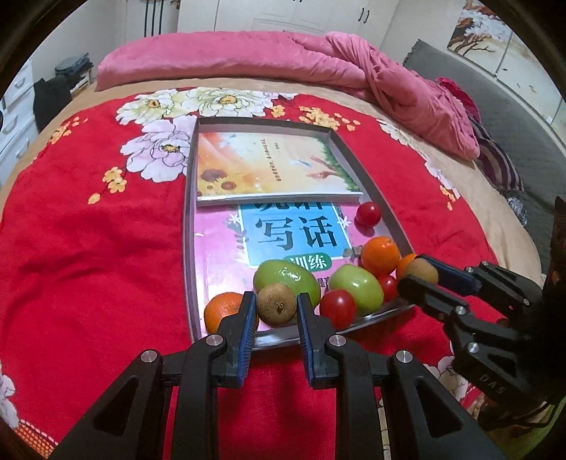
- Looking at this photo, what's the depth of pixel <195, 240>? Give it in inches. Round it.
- 8 in.
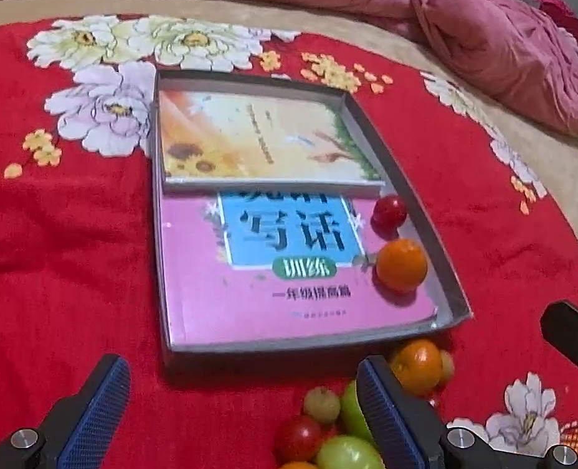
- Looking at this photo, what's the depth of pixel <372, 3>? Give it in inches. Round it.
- 28 in.
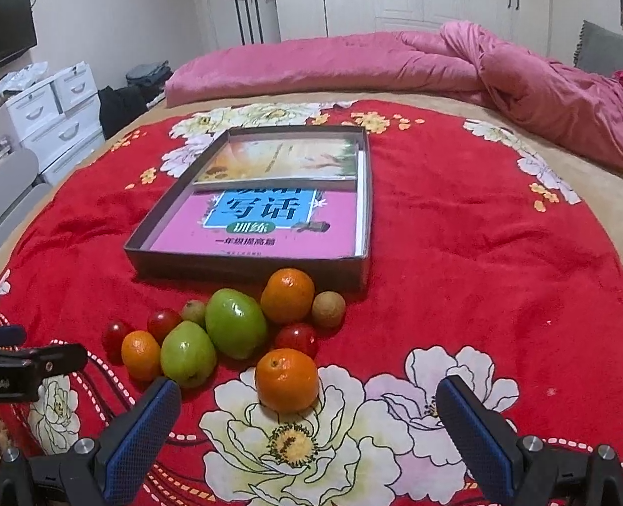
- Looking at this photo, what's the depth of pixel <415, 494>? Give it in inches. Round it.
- 5 in.
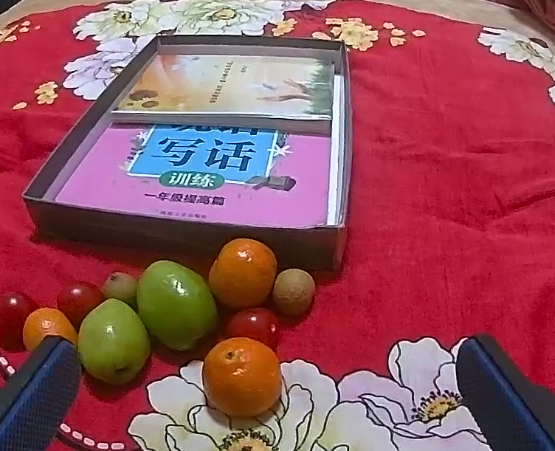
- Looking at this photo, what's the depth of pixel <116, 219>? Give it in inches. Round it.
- 11 in.
